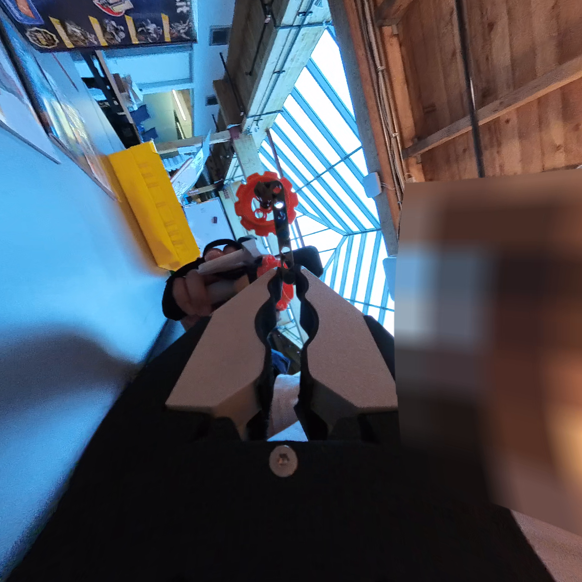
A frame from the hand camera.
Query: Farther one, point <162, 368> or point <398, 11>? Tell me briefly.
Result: Point <398, 11> is further.
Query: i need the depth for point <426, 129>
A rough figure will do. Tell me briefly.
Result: Looks like 2.6 metres.
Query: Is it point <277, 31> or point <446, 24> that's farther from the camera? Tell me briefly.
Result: Point <277, 31>, it's more distant.
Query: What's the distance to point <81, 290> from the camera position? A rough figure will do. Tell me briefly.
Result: Close to 0.2 metres.
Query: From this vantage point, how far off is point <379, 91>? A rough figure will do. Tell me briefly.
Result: About 2.5 metres.
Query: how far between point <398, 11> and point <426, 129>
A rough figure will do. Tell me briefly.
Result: It comes to 1.1 metres.
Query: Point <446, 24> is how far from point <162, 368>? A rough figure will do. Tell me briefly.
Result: approx 3.4 metres
